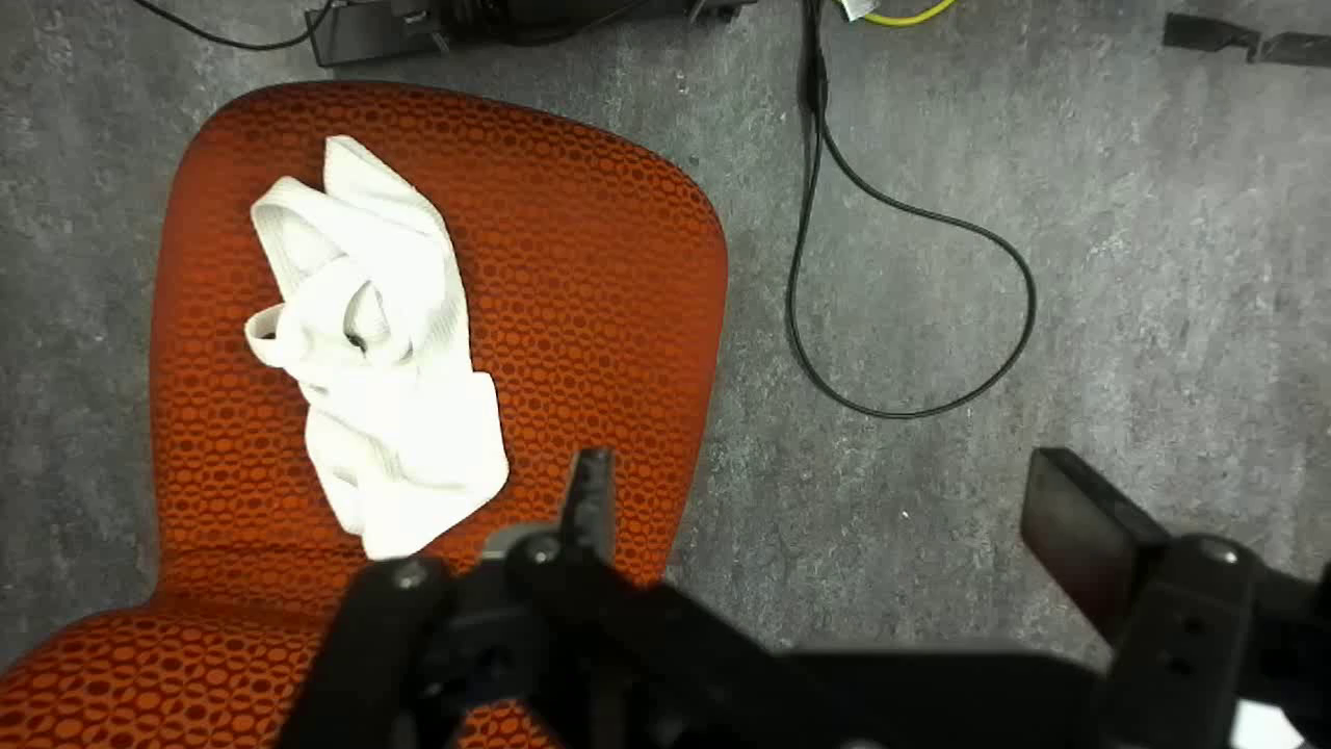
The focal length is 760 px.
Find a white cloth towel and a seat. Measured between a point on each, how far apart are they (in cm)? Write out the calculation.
White cloth towel: pixel (362, 331), depth ~ 62.5 cm
Seat: pixel (584, 227), depth ~ 70.5 cm
Gap in the image plane ~ 20.1 cm
Depth gap = 70.5 - 62.5 = 8.0 cm
Distance = sqrt(gap in the image plane**2 + depth gap**2) = sqrt(20.1**2 + 8.0**2) = 21.6 cm
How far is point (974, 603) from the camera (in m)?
1.41
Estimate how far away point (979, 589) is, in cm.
140.1
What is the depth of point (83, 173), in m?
1.07
